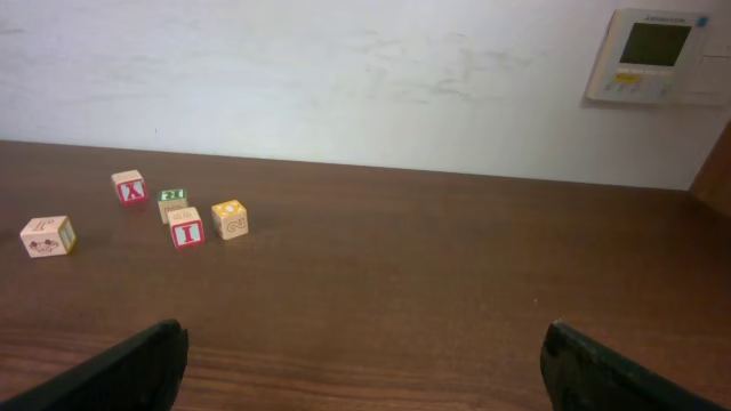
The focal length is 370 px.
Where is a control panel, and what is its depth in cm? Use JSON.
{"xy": [651, 55], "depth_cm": 53.4}
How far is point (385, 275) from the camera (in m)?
0.386
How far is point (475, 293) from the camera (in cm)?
37.1
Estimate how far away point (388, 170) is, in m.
0.626
